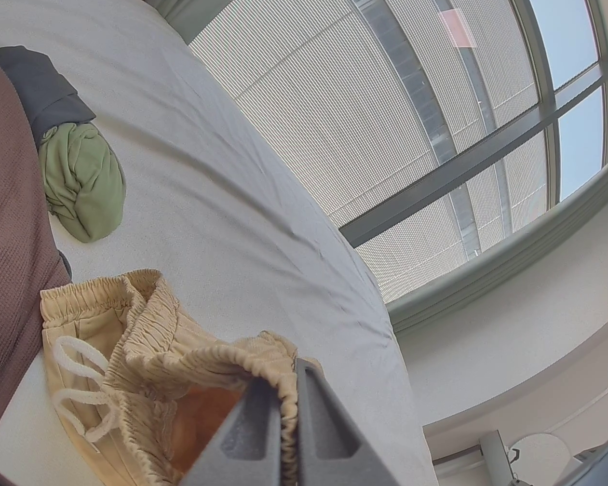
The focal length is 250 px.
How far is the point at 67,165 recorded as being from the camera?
0.555ft

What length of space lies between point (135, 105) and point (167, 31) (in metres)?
0.649

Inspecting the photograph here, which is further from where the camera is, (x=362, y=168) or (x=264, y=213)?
(x=362, y=168)

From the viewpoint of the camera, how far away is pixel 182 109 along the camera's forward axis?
486 mm

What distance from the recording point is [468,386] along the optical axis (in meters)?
1.557

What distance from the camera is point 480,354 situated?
1630mm

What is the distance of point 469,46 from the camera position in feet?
3.152

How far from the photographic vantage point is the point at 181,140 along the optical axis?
0.424 meters

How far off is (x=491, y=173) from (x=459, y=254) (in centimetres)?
64.7

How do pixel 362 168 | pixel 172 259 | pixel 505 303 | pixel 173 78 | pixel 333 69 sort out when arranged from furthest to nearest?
pixel 505 303 > pixel 362 168 > pixel 333 69 > pixel 173 78 > pixel 172 259

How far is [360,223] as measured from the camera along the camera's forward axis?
1540mm

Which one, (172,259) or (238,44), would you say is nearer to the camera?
(172,259)

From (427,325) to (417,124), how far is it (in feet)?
5.144

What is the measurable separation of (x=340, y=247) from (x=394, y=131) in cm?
70.1

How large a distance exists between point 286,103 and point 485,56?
114.7 centimetres

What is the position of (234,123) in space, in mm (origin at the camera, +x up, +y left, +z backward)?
(403, 232, -771)

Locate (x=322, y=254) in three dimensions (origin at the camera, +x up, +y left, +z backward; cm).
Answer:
(-4.0, -6.3, -85.6)

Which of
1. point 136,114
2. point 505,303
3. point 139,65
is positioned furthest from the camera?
point 505,303

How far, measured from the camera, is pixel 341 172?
138.1cm

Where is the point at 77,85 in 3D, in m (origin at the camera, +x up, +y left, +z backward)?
(0.225, 0.320, -0.231)

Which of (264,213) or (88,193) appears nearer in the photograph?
(88,193)

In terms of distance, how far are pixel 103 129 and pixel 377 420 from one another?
0.816m

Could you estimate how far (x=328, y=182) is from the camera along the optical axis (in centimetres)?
141.3
